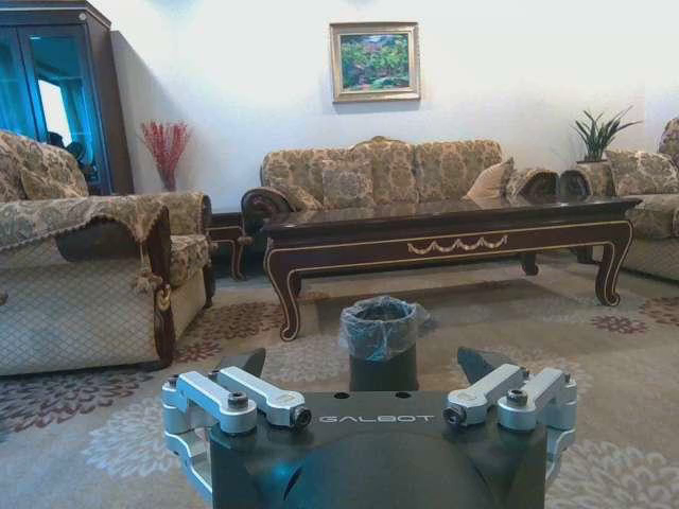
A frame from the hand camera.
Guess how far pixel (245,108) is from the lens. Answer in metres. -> 3.62 m
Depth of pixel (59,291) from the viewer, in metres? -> 1.50 m
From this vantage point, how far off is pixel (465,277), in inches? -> 108 in
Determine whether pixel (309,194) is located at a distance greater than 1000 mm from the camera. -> Yep
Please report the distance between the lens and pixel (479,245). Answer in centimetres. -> 186 cm
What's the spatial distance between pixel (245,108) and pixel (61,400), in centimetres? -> 284 cm
